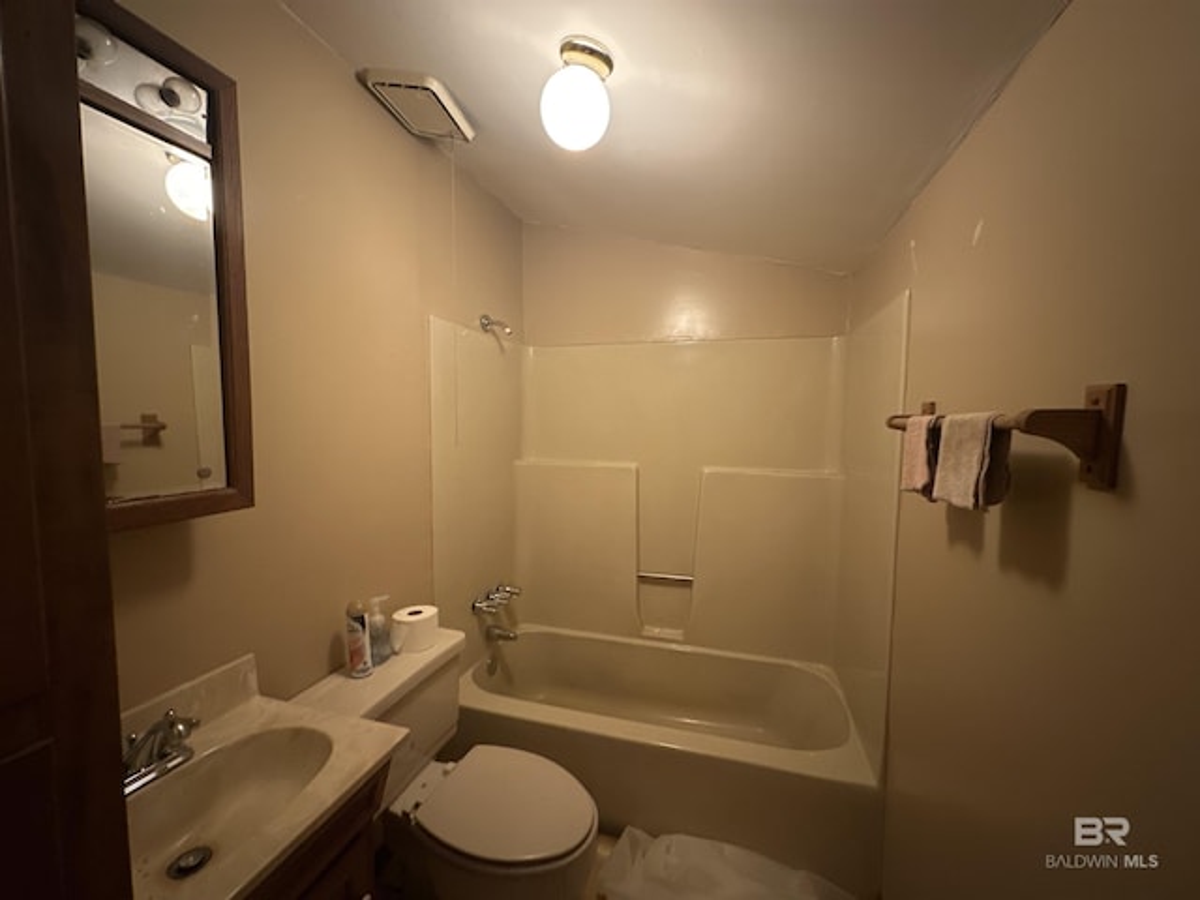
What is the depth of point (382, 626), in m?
1.372
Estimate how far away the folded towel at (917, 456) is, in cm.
107.9
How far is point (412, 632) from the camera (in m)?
1.442
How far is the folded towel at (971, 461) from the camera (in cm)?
87.7
